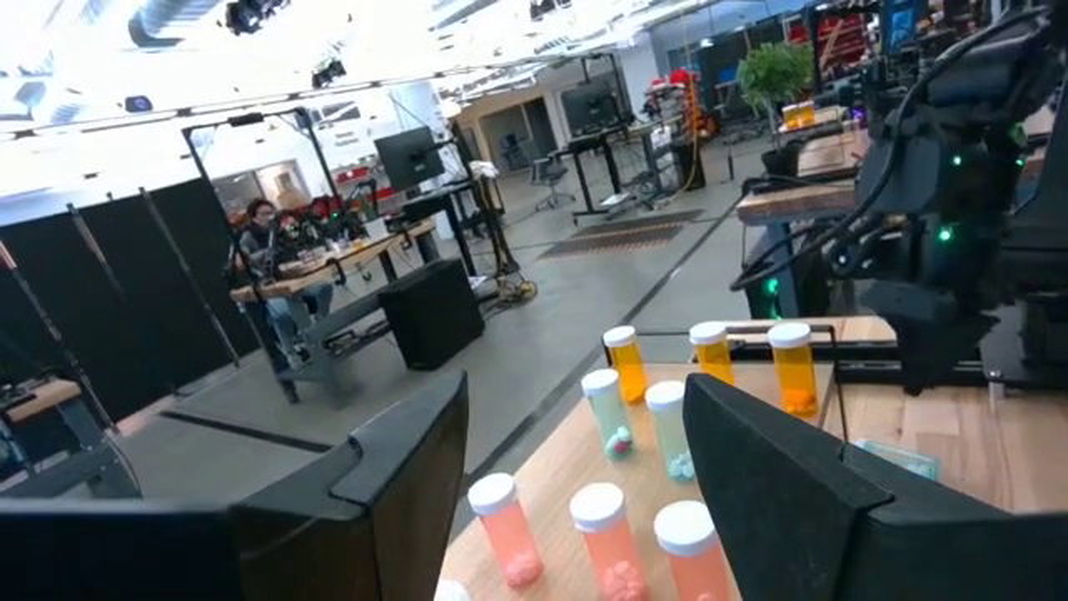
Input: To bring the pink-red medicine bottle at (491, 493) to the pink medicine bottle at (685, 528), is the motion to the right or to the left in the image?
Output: Right.
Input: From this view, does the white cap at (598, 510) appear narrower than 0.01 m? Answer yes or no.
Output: No.
